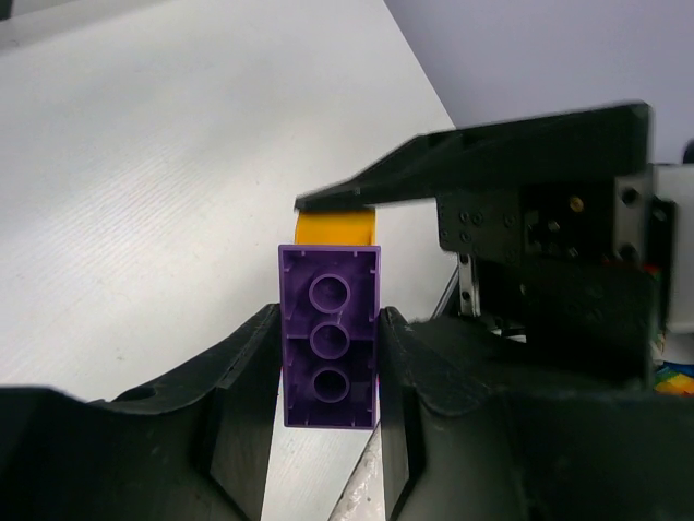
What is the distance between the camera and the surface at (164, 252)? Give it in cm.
35.7 cm
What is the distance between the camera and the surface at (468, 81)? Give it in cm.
70.3 cm
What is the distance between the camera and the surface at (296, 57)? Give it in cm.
49.8 cm
